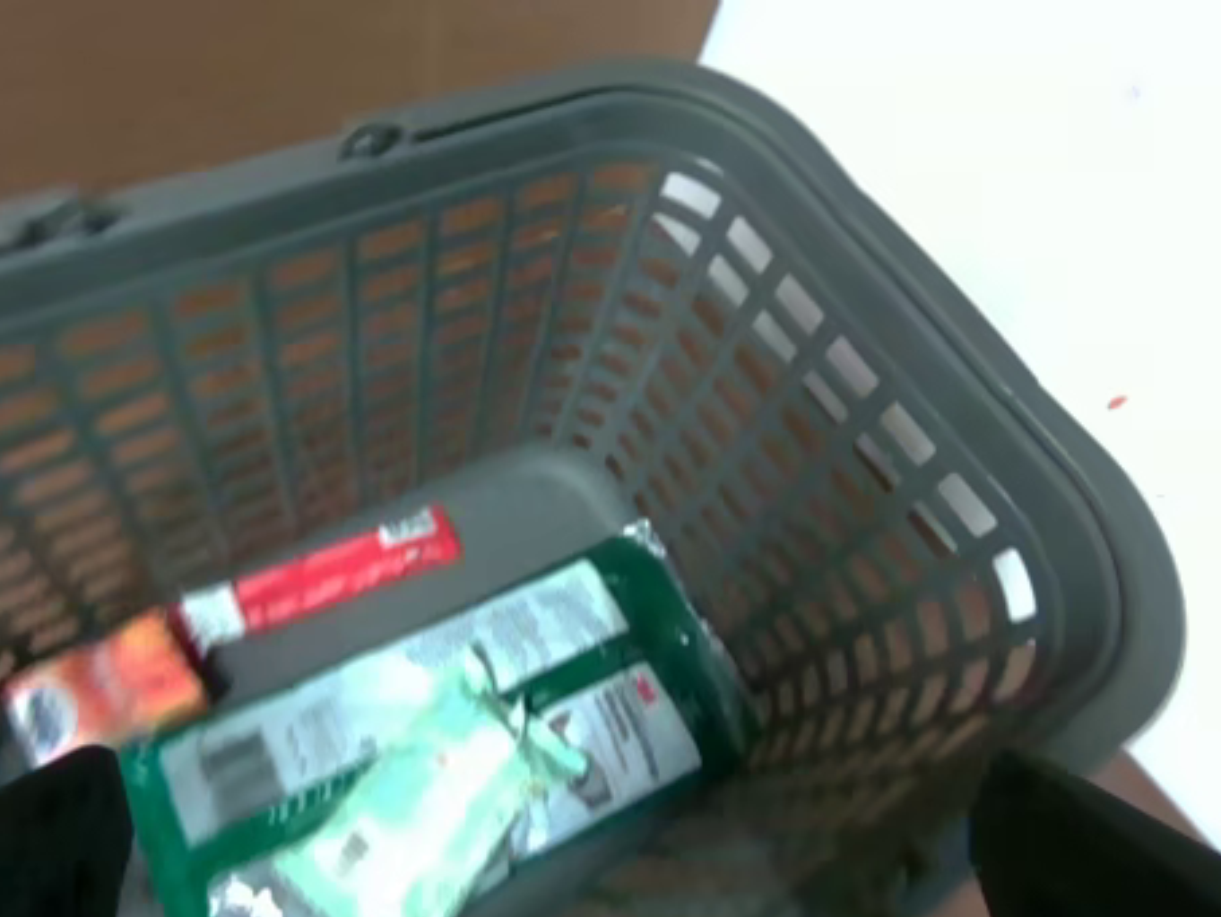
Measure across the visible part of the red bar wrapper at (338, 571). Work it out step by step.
Actual size ≈ 15.0 cm
Endpoints: (187, 627), (452, 530)
Size in pixels = √((452 − 187)² + (627 − 530)²) = 282 px
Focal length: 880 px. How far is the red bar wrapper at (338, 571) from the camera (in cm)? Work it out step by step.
Depth = focal length × actual size ÷ size in pixels = 880 × 15.0 ÷ 282 = 46.8 cm
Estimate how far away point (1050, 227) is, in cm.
47.3
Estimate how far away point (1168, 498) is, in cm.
48.9
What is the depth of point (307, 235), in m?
0.310
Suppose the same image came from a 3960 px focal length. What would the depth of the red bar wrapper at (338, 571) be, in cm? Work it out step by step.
Depth = focal length × actual size ÷ size in pixels = 3960 × 15.0 ÷ 282 = 210.6 cm
